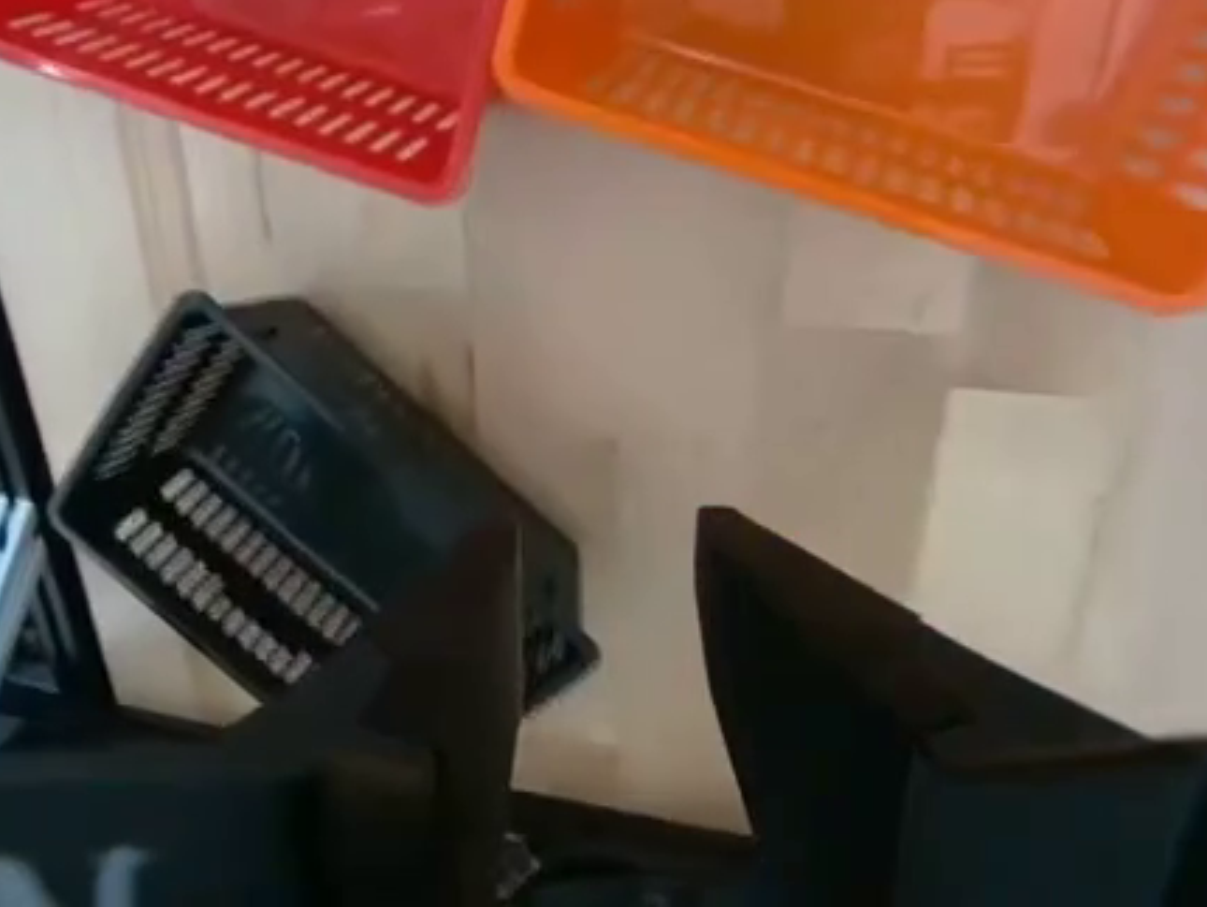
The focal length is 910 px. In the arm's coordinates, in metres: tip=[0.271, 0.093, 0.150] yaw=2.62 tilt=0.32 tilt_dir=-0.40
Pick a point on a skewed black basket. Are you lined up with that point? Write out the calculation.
Skewed black basket: pixel (270, 490)
Spot straight below the gripper: (757, 252)
Error right in the picture ≈ -0.167 m
Error up in the picture ≈ -0.101 m
Picture right, in the arm's axes = (cos(yaw), sin(yaw)) = (cos(2.62), sin(2.62)) = (-0.867, 0.498)
Picture up, in the arm's axes = (-sin(yaw), cos(yaw)) = (-0.498, -0.867)
Move = error right * picture right + error up * picture up = -0.167 * (-0.867, 0.498) + (-0.101) * (-0.498, -0.867) = (0.195, 0.004) m
Target = tip + move = (0.271, 0.093) + (0.195, 0.004) = (0.466, 0.097) m
Length of the move = sqrt(0.195^2 + 0.004^2) = 0.195 m
Lined up (within 0.02 m)? 0.195 >= 0.02, so no
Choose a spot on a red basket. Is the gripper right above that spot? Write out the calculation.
Red basket: pixel (284, 18)
Spot straight below the gripper: (757, 252)
Error right in the picture ≈ -0.139 m
Error up in the picture ≈ 0.060 m
Picture right, in the arm's axes = (cos(yaw), sin(yaw)) = (cos(2.62), sin(2.62)) = (-0.867, 0.498)
Picture up, in the arm's axes = (-sin(yaw), cos(yaw)) = (-0.498, -0.867)
Move = error right * picture right + error up * picture up = -0.139 * (-0.867, 0.498) + 0.060 * (-0.498, -0.867) = (0.091, -0.121) m
Target = tip + move = (0.271, 0.093) + (0.091, -0.121) = (0.362, -0.028) m
Length of the move = sqrt(0.091^2 + (-0.121)^2) = 0.151 m
Lined up (within 0.02 m)? 0.151 >= 0.02, so no
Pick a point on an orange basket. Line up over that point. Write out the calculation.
Orange basket: pixel (1051, 77)
Spot straight below the gripper: (757, 252)
Error right in the picture ≈ 0.064 m
Error up in the picture ≈ 0.048 m
Picture right, in the arm's axes = (cos(yaw), sin(yaw)) = (cos(2.62), sin(2.62)) = (-0.867, 0.498)
Picture up, in the arm's axes = (-sin(yaw), cos(yaw)) = (-0.498, -0.867)
Move = error right * picture right + error up * picture up = 0.064 * (-0.867, 0.498) + 0.048 * (-0.498, -0.867) = (-0.079, -0.010) m
Target = tip + move = (0.271, 0.093) + (-0.079, -0.010) = (0.192, 0.083) m
Length of the move = sqrt((-0.079)^2 + (-0.010)^2) = 0.080 m
Lined up to begin with (within 0.02 m)? 0.080 >= 0.02, so no
